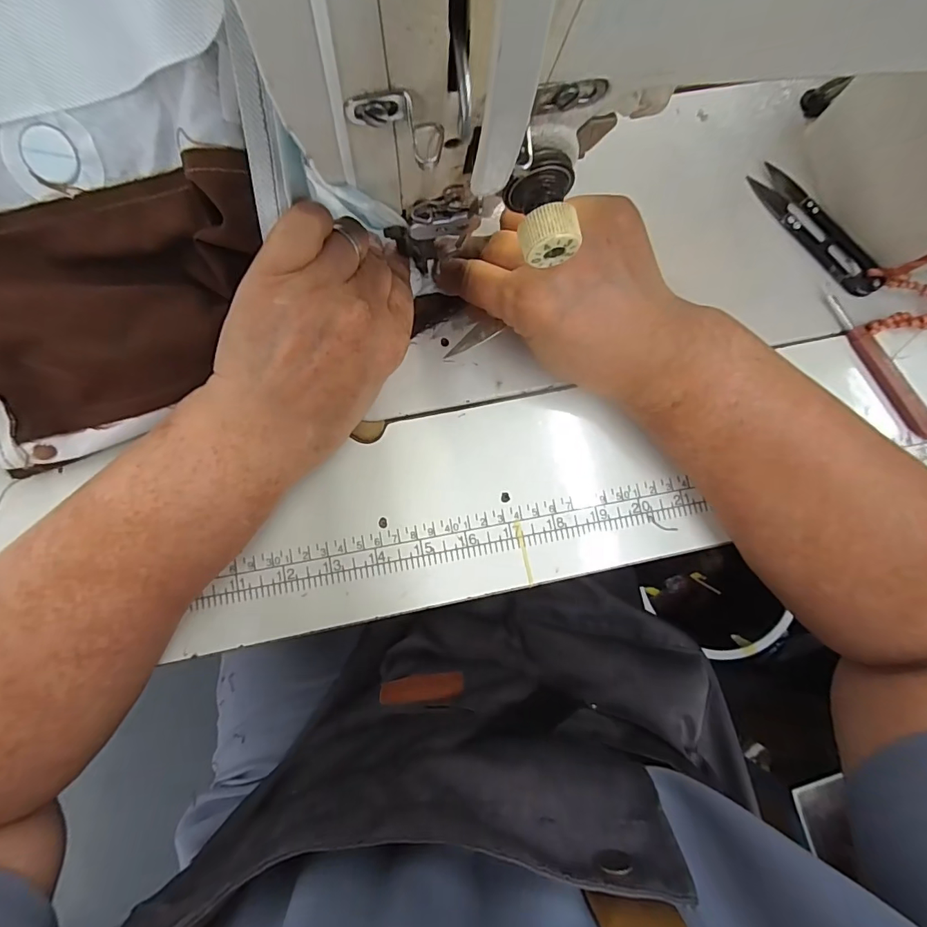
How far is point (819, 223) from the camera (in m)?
0.28
